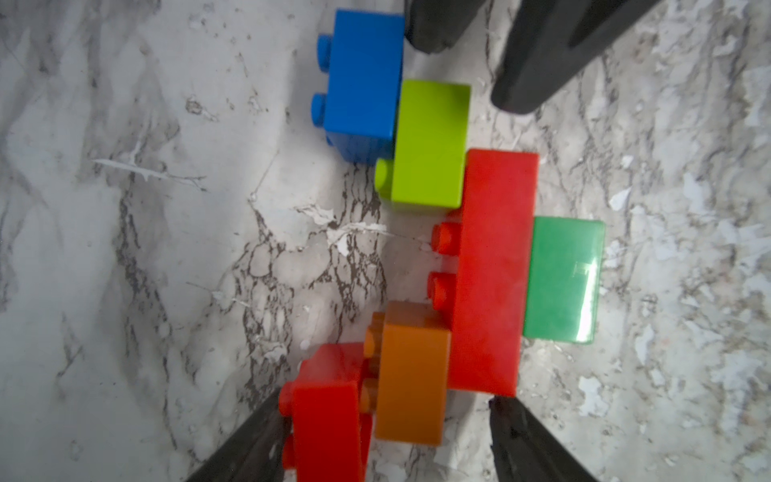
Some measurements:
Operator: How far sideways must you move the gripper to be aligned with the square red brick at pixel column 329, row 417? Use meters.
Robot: Left by 0.016 meters
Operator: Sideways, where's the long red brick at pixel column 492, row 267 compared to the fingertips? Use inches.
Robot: Right by 1.2 inches
